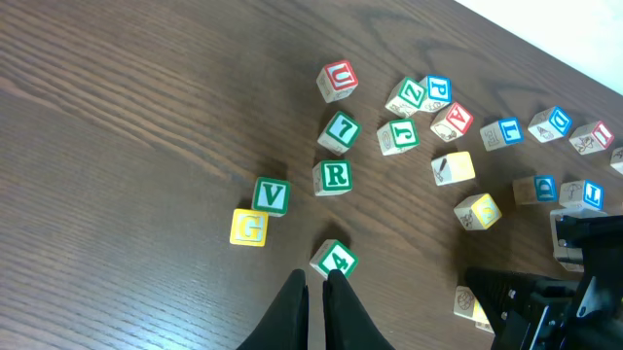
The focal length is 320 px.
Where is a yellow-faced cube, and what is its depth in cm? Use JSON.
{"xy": [249, 223], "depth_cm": 27.6}
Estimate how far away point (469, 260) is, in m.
0.360
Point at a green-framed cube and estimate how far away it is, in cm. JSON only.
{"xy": [271, 192], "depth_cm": 28.7}
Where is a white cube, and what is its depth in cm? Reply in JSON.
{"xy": [336, 81], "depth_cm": 32.7}
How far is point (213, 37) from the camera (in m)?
0.336
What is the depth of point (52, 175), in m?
0.272
